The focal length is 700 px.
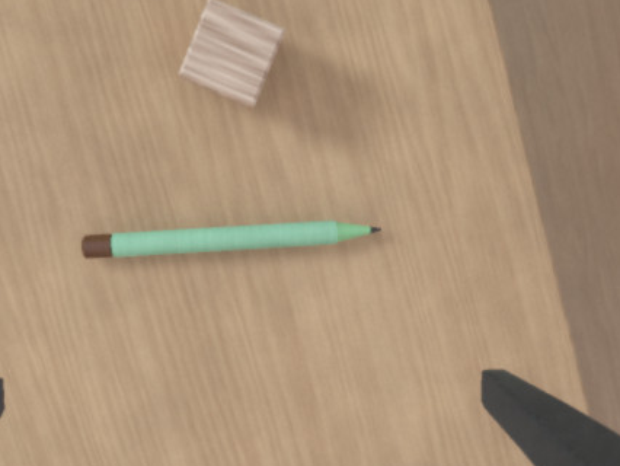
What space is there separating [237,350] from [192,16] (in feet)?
0.474

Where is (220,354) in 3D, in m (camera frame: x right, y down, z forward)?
(-0.040, 0.054, 0.310)

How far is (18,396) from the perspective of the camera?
303 mm

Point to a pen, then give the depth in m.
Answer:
(220, 239), 0.292 m

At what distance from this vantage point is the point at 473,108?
30.5 cm

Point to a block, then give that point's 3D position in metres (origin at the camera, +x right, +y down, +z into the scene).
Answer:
(232, 53), at (-0.029, -0.068, 0.261)

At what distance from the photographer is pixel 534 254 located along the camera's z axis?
1.044ft

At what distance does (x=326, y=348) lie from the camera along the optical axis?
0.315 meters

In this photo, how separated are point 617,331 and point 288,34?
105.2 centimetres

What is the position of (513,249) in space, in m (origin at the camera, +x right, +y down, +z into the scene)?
(0.089, 0.007, 0.317)

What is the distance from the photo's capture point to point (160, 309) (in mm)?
304

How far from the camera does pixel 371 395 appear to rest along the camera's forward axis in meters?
0.320

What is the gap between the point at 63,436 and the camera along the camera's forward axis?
1.011ft

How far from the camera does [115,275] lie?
300 millimetres
